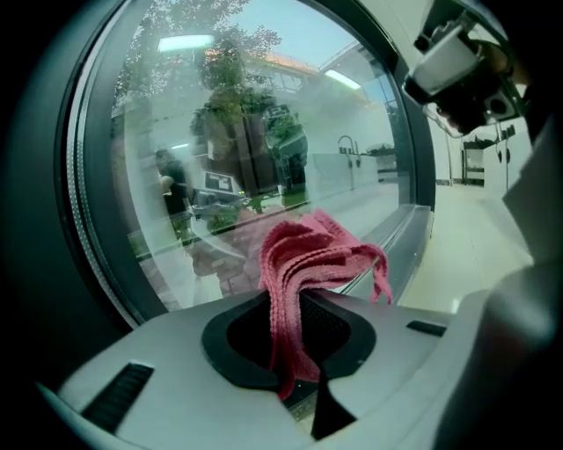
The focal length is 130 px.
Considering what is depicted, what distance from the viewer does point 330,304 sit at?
66 millimetres

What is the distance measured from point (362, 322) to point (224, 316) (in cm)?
6.8

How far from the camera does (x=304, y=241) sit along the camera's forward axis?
10.2cm

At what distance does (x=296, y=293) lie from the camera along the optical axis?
0.273 ft

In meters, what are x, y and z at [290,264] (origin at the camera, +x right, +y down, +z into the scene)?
(0.006, 0.031, 0.093)

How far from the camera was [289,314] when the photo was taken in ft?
0.253

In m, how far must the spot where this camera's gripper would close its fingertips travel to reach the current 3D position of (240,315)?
0.059

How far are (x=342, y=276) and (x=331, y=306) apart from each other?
0.120 ft

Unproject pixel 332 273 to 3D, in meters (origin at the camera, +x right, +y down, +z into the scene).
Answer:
(0.038, 0.039, 0.094)

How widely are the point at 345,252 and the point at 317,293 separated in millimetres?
39

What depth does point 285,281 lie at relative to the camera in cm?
8.7

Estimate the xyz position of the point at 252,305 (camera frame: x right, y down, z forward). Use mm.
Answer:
(-18, 49, 70)

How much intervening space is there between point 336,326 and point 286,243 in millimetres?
64

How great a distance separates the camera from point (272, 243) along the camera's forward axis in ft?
0.334

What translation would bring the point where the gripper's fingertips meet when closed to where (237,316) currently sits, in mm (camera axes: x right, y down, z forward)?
(-31, -4, -51)

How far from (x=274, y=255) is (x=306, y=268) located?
2.6 cm

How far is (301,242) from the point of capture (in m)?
0.102

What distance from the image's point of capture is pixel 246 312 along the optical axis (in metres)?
0.063

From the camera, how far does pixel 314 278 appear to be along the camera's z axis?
9.3 cm

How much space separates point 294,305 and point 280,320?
0.014 metres
